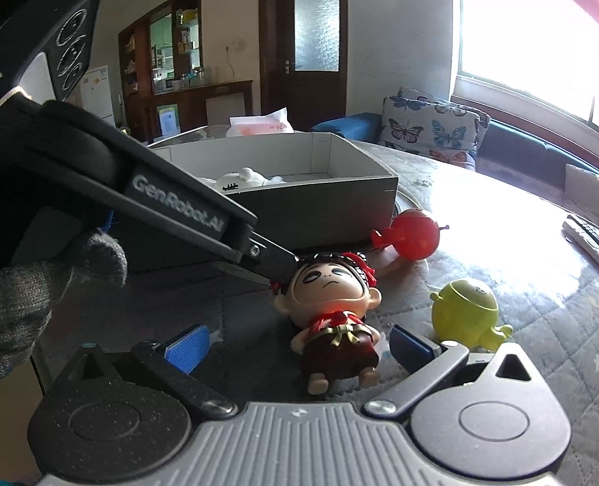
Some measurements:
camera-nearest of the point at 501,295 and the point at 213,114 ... point at 501,295
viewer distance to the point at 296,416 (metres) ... 0.054
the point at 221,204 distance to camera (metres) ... 0.082
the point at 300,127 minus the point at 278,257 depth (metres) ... 2.216
